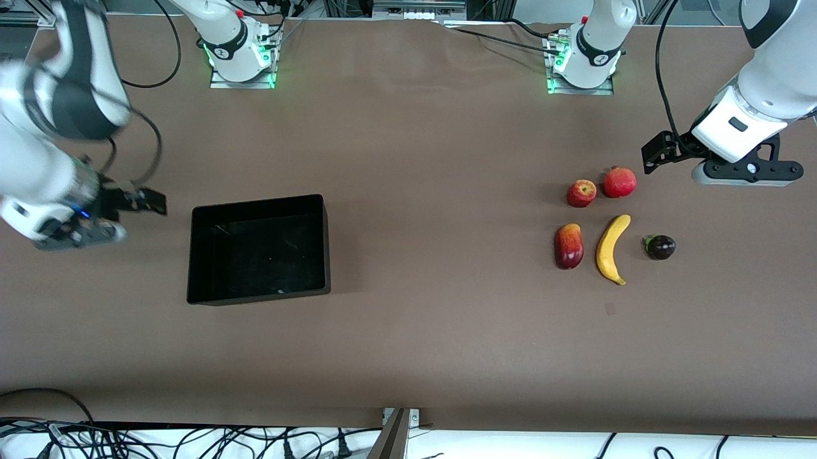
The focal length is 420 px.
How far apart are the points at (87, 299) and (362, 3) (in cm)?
201.4
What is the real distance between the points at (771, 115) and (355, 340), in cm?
86.8
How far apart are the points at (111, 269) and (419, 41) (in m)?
1.080
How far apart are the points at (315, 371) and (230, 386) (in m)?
0.200
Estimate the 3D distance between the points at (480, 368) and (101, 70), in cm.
91.2
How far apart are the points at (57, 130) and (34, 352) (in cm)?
77.8
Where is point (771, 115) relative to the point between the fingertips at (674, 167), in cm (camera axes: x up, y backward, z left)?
2.6, 23.0, 3.7
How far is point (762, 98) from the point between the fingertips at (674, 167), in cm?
24.5
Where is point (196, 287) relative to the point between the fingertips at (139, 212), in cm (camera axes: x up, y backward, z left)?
-17.4, -19.1, -1.5
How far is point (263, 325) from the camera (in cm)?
103.1
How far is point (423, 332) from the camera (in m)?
1.027
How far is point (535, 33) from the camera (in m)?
1.314
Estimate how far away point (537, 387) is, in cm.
98.5
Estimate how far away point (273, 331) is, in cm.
102.8
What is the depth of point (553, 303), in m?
1.048
